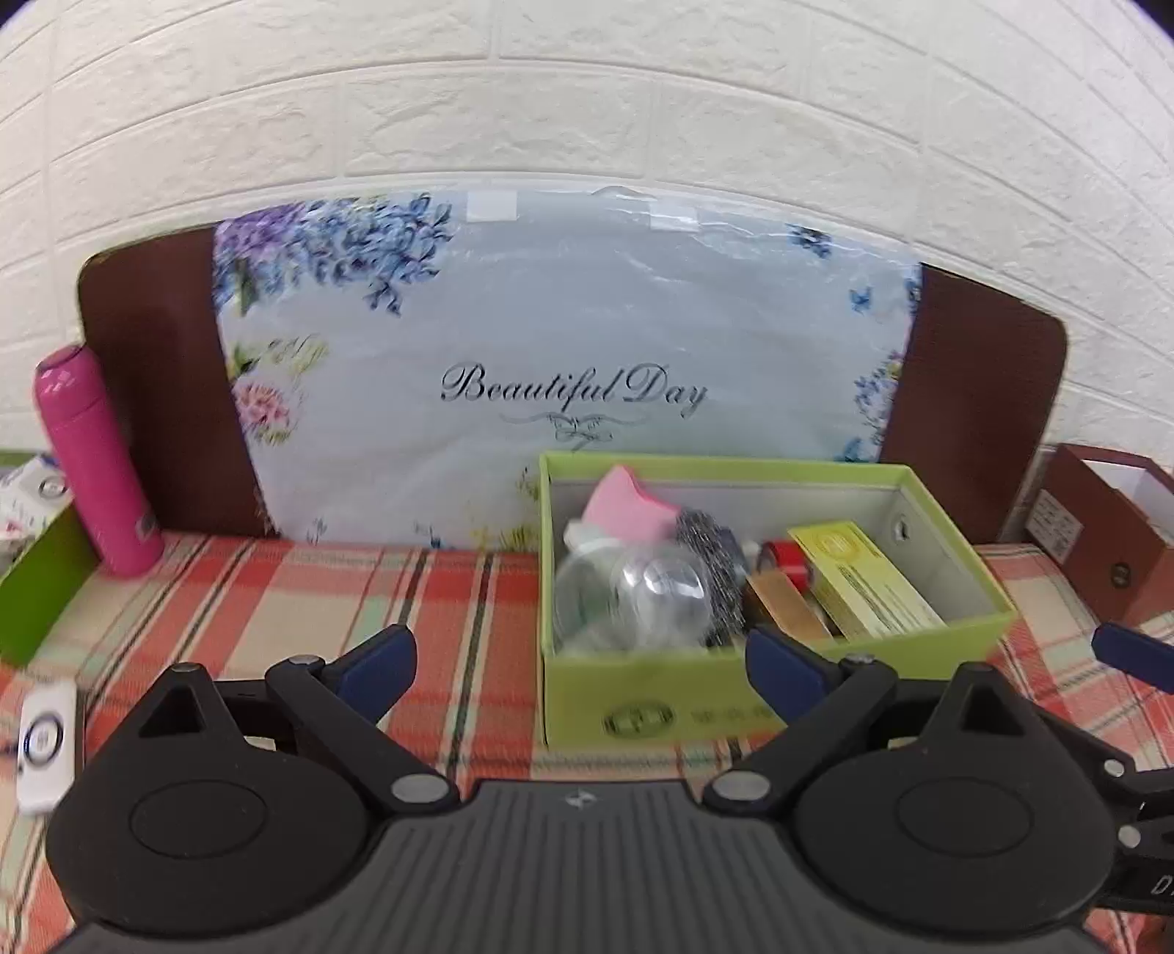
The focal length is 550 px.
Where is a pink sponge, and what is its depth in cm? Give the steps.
Position in the image: (632, 507)
Endpoints: (594, 489), (673, 530)
Size in the image = sqrt((673 - 594)^2 + (530 - 489)^2) = 89 px
Real size ≈ 5.5 cm
Distance = focal length * real size / size in the image = 550 * 5.5 / 89 = 34.0 cm
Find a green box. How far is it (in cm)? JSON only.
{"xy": [734, 705], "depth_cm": 25.5}
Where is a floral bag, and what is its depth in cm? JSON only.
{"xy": [573, 390], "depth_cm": 34.9}
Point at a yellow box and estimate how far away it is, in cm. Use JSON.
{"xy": [866, 580], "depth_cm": 32.6}
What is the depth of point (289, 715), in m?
0.077
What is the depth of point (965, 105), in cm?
24.9
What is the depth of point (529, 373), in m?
0.341
